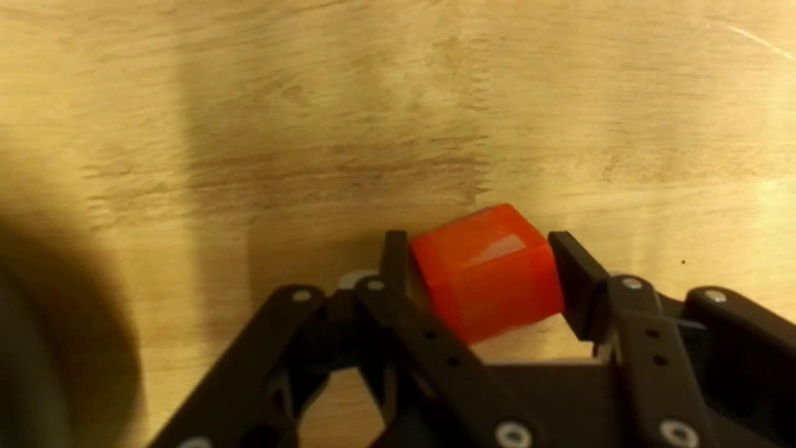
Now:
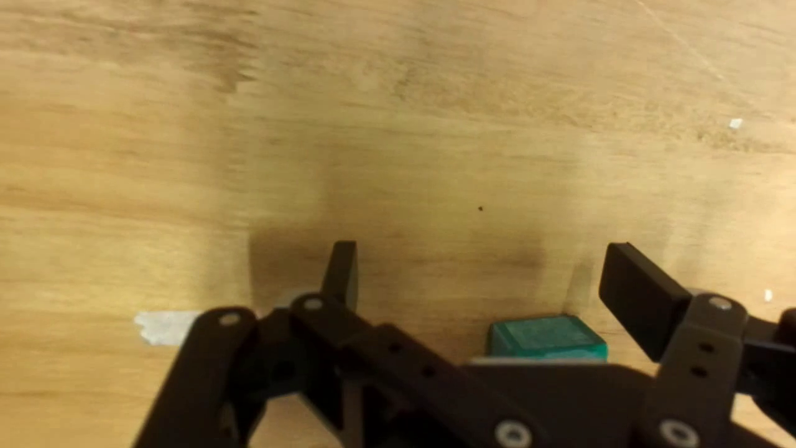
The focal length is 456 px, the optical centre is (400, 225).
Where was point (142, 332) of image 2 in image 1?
hidden
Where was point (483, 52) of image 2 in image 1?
[672, 130]
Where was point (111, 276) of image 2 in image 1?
hidden
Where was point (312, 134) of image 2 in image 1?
[538, 226]
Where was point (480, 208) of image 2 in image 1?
[683, 261]
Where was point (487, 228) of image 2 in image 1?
[690, 277]
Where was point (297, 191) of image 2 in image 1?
hidden
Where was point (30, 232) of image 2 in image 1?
hidden
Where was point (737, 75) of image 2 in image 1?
out of view
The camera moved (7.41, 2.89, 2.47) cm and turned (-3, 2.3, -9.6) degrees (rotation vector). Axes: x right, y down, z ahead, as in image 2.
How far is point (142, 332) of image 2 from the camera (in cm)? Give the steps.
Same point in image 1: hidden, so can't triangulate
Depth: about 15.8 cm
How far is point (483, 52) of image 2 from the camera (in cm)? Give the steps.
Same point in image 1: (672, 130)
Lens distortion: small
With the camera's turn undone = (672, 130) rotated by (3, -2.3, 9.6) degrees = (664, 152)
Parallax in x = 664 - 483 = 181 px
Pixels from centre = 664 - 400 = 264 px
Depth = (focal length * move right - pixels from centre * move ahead) / parallax = (456 * 7.41 - 264 * 2.47) / 181 = (3378.96 - 652.08) / 181 = 2726.88 / 181 = 15.1 cm
